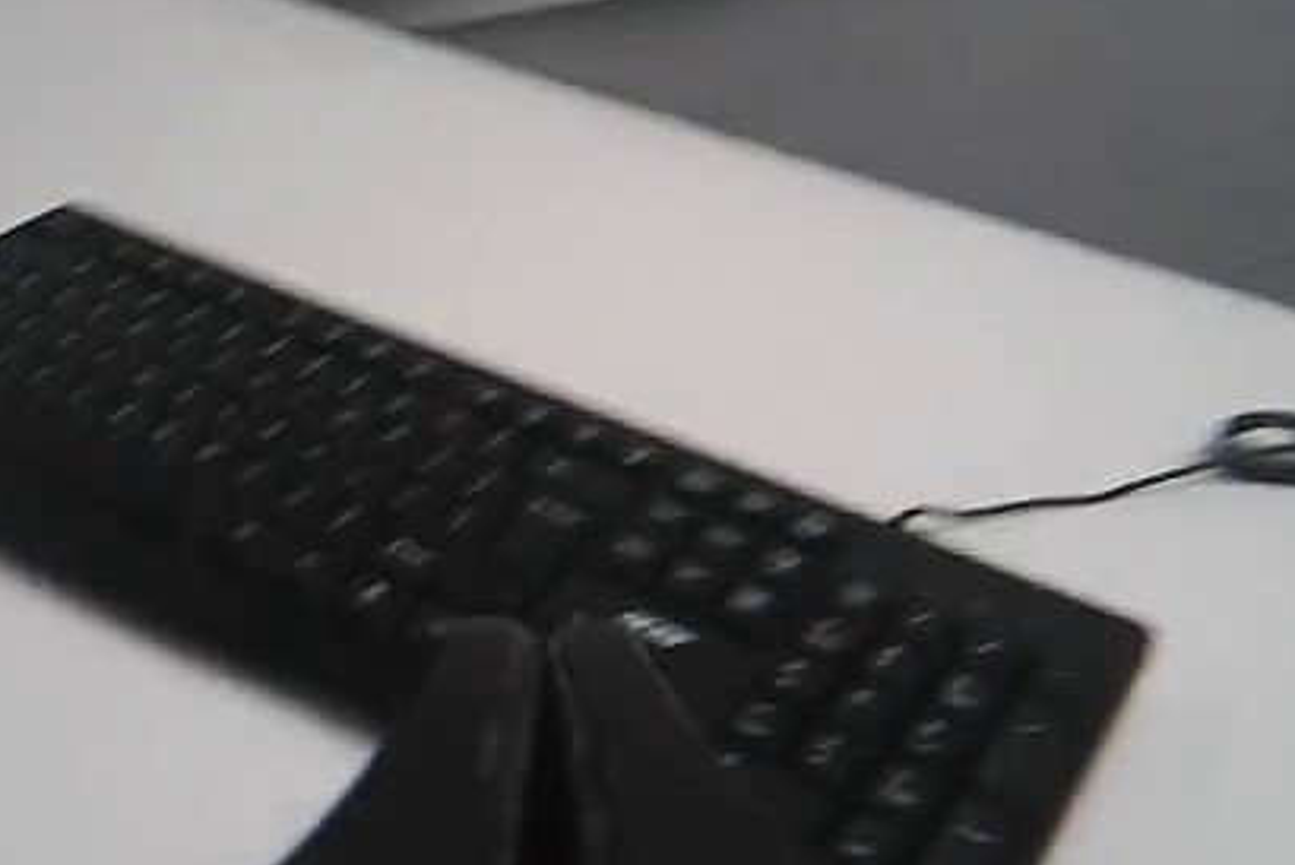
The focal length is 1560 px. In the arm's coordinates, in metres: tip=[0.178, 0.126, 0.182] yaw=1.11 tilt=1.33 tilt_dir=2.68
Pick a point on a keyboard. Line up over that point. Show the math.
Keyboard: pixel (264, 473)
Where the gripper would land: below the image
Offset right in the image: about -0.070 m
Offset up in the image: about 0.297 m
Image right, in the arm's axes = (cos(yaw), sin(yaw)) = (cos(1.11), sin(1.11)) = (0.445, 0.896)
Image up, in the arm's axes = (-sin(yaw), cos(yaw)) = (-0.896, 0.445)
Move = offset right * image right + offset up * image up = -0.070 * (0.445, 0.896) + 0.297 * (-0.896, 0.445) = (-0.297, 0.069) m
New position = tip + move = (0.178, 0.126) + (-0.297, 0.069) = (-0.119, 0.195) m
Distance to move = sqrt((-0.297)^2 + 0.069^2) = 0.305 m
Already lined up (within 0.02 m)? 0.305 >= 0.02, so no
